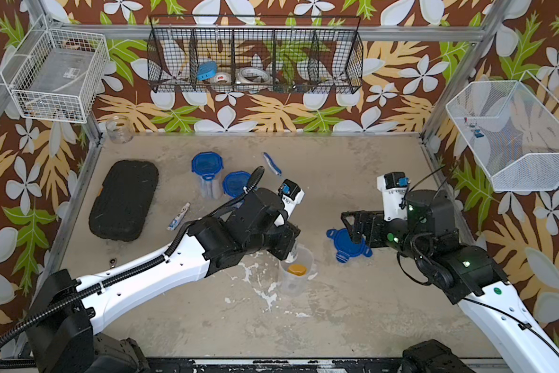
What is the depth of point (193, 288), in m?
0.88
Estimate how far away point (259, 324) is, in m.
0.84
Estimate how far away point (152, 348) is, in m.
0.81
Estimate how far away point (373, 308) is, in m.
0.86
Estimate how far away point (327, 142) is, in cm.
121.1
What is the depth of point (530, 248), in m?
0.81
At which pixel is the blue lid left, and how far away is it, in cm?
(207, 165), 97.8 cm
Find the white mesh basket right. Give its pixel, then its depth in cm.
(523, 139), 83.2 cm
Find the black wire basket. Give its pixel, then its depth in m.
(202, 54), 0.995 m
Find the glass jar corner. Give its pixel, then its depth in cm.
(120, 129), 123.7 cm
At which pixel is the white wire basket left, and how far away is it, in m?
(53, 72), 0.877 m
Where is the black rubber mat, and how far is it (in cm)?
(123, 179), 103.3 cm
